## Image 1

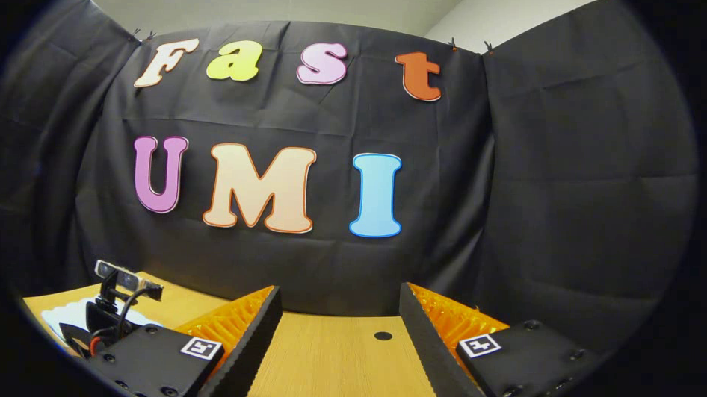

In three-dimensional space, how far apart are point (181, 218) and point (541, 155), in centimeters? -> Best guess: 130.1cm.
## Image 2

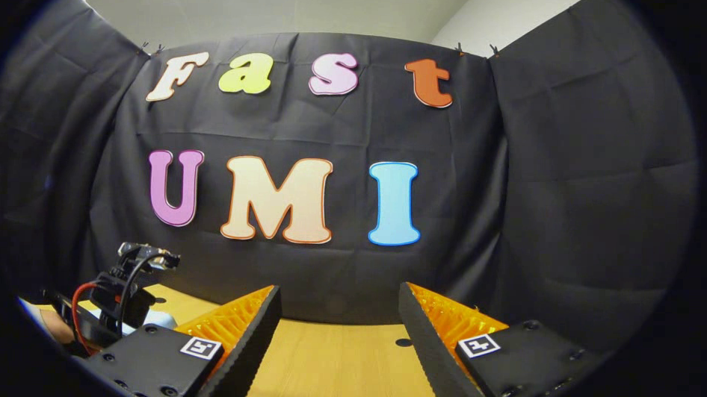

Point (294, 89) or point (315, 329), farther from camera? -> Point (294, 89).
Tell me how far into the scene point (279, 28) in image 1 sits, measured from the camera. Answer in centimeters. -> Close to 79.3cm.
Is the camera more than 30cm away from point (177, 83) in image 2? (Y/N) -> Y.
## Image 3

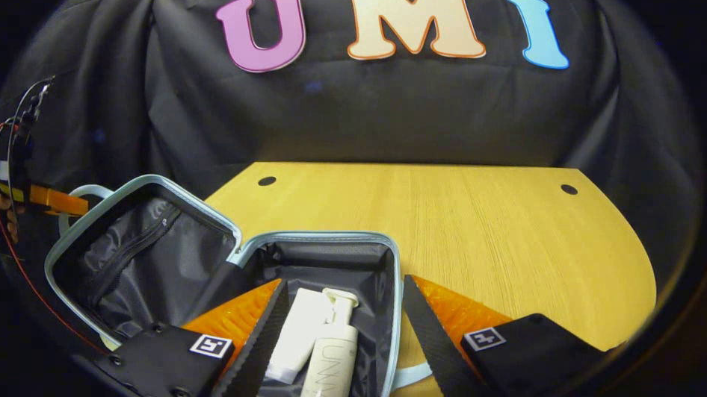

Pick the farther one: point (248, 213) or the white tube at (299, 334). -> I think point (248, 213).
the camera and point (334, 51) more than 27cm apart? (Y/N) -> Y.
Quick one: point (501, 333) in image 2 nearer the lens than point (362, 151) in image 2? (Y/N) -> Y.
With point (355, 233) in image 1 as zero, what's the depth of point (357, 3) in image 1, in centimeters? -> by 74.0cm
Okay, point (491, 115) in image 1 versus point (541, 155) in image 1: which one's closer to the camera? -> Looks like point (541, 155) in image 1.
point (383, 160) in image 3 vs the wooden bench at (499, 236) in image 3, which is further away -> Farther: point (383, 160) in image 3
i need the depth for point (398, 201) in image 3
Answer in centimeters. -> Roughly 53.4cm.
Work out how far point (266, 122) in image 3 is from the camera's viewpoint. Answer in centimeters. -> Roughly 65.6cm from the viewpoint.
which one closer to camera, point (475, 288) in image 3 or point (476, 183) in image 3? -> It looks like point (475, 288) in image 3 is nearer.
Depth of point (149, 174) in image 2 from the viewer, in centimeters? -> It's 71.3cm away.
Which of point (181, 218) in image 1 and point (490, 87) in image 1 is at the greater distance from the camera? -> Point (490, 87) in image 1 sits farther back.
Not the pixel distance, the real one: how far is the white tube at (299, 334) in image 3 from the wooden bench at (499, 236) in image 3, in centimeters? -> I'd say 40.0cm.
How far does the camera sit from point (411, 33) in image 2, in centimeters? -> Roughly 191.7cm.
